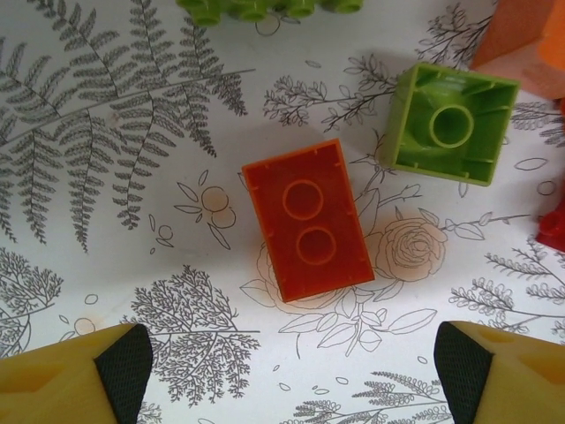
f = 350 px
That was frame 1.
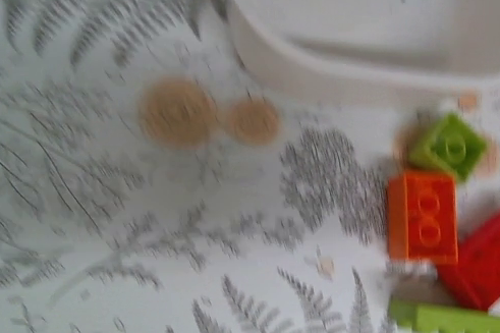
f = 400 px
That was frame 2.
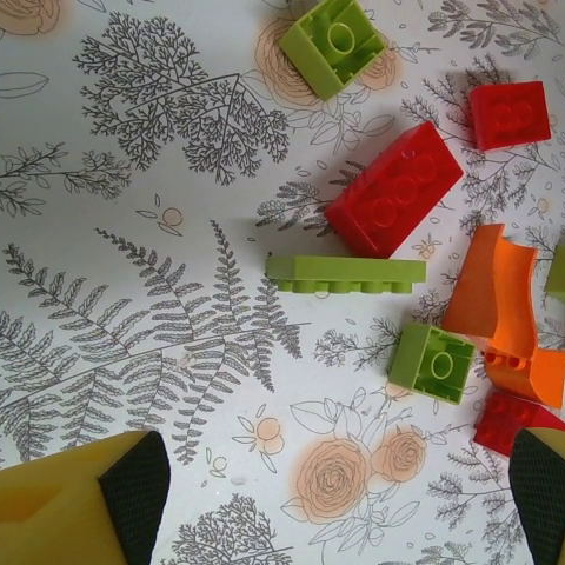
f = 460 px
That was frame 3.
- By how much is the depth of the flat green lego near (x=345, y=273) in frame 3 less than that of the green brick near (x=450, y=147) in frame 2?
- 4.7 cm.
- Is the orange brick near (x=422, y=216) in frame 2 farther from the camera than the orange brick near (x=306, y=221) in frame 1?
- Yes.
